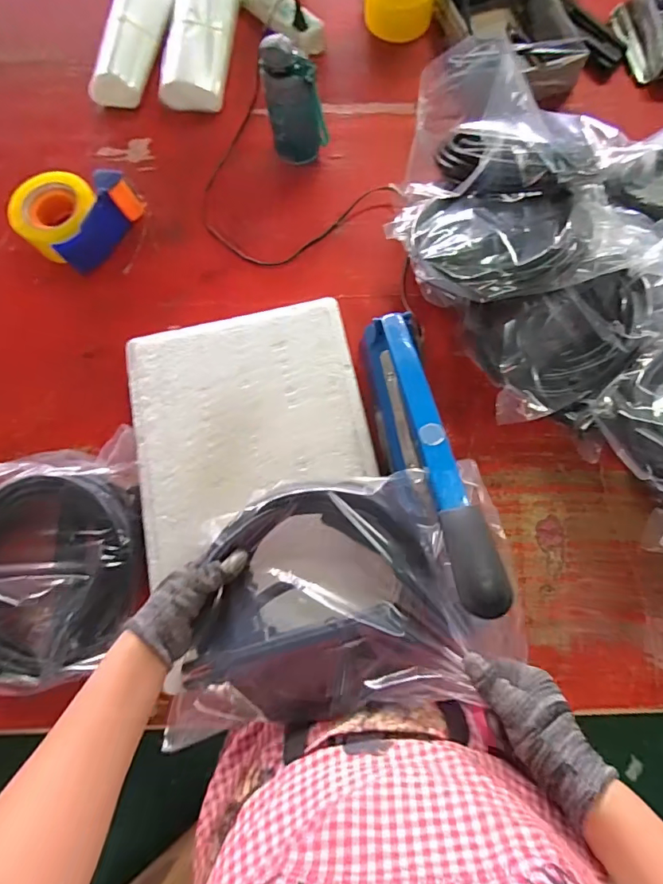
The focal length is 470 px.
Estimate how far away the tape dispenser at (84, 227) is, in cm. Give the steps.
Edges: (6, 213), (144, 213)
Physical size ≈ 20.4 cm
Apparent size = 144 - 6 = 138 px
Distance from the camera = focal length * physical size / apparent size = 470 * 20.4 / 138 = 69.5 cm
